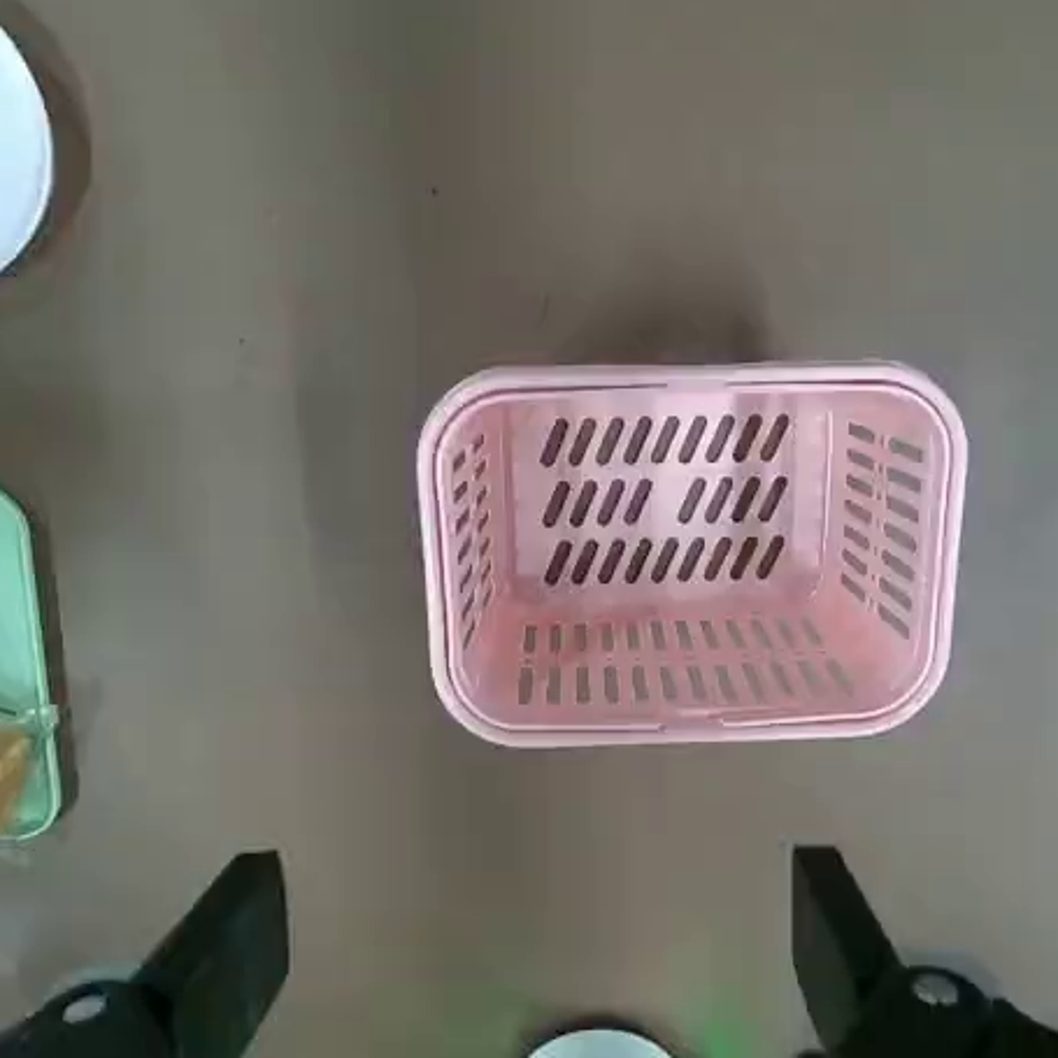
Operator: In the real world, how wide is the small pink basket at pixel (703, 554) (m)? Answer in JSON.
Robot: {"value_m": 0.195}
